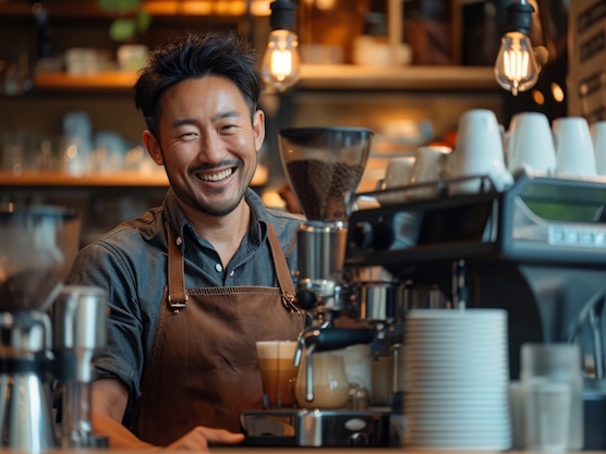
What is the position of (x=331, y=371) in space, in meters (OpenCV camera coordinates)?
(0.05, 0.24, 2.82)

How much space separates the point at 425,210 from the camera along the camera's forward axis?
8.40 ft

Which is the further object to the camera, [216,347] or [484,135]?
[216,347]

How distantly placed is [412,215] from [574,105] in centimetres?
209

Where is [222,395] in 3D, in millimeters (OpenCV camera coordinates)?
(-171, 362, 3650)

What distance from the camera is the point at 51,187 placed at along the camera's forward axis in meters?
7.05

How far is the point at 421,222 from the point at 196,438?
498 mm

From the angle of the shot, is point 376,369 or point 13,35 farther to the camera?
point 13,35

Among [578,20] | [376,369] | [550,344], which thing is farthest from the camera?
[578,20]

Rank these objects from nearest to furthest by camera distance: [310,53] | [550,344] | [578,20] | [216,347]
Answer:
[550,344] < [216,347] < [578,20] < [310,53]

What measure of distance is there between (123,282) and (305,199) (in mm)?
902

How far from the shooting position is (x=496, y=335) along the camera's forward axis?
2252 millimetres

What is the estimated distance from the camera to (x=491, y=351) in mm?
2236

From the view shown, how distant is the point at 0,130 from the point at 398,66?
70.1 inches

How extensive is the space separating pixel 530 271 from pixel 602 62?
1.94 m

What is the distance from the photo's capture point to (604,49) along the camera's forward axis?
424cm

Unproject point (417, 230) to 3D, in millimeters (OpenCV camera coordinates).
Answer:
(175, 5, 2595)

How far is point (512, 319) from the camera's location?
253 centimetres

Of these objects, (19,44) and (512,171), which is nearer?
(512,171)

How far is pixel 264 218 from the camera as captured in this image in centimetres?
407

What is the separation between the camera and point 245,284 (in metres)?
3.93

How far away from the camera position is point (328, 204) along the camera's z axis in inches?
114

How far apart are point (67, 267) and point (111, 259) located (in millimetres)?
1370
